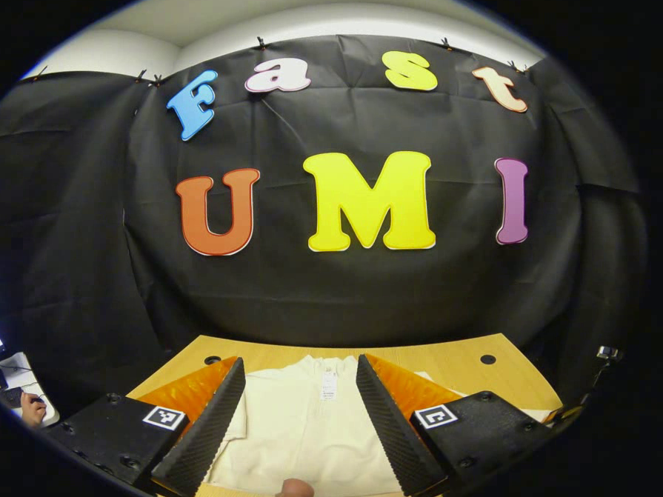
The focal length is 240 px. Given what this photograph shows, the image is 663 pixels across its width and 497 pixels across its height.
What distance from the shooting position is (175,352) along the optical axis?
74.2 centimetres

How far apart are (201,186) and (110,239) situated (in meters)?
0.432

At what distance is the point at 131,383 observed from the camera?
54.7 cm

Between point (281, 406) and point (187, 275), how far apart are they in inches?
21.69

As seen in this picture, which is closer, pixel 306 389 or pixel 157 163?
pixel 306 389

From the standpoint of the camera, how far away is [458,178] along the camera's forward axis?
57.0 centimetres

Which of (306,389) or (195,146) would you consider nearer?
(306,389)

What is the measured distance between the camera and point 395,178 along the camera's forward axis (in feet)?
1.905

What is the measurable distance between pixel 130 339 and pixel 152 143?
87.6cm

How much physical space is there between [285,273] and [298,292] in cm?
7.2

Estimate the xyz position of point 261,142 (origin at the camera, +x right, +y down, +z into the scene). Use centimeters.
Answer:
(-20.0, -36.5, 62.3)

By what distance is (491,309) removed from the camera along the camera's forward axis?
2.019ft

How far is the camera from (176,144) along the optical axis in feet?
2.106

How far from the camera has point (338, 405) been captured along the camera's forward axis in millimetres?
399

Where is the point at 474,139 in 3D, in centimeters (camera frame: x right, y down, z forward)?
(44.6, -38.2, 55.5)

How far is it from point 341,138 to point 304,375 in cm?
71.5

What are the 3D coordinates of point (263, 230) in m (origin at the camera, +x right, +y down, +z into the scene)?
(-0.191, -0.059, 0.646)

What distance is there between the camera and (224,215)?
2.135 feet

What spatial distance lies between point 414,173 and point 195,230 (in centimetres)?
67.6

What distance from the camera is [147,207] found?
2.095ft
